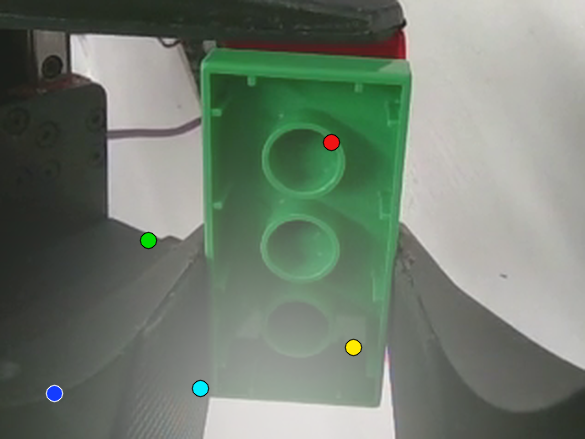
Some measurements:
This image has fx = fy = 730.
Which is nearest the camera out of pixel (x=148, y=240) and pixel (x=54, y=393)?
Pixel (x=54, y=393).
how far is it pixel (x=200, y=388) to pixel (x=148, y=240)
71 mm.
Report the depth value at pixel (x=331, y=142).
114 mm.
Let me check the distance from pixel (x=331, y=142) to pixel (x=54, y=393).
61 mm.
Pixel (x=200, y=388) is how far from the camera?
124 mm.
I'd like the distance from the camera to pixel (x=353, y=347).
134 mm.
